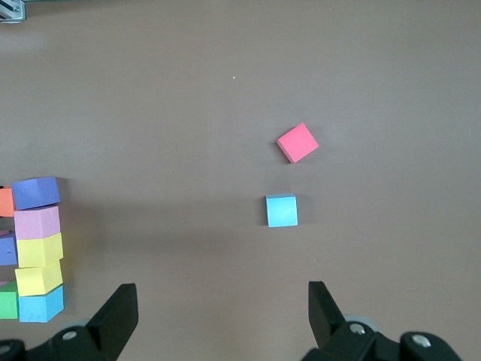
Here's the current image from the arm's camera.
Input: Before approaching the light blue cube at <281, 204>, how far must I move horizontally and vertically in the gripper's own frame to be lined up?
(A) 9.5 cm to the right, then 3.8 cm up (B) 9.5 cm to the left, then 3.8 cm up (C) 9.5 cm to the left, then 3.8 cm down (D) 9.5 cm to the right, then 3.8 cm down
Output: (D)
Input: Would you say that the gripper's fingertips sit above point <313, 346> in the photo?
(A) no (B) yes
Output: (B)
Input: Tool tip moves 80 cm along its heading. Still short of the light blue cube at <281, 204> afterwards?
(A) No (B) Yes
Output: (A)
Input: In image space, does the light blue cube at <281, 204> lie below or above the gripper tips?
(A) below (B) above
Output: (B)
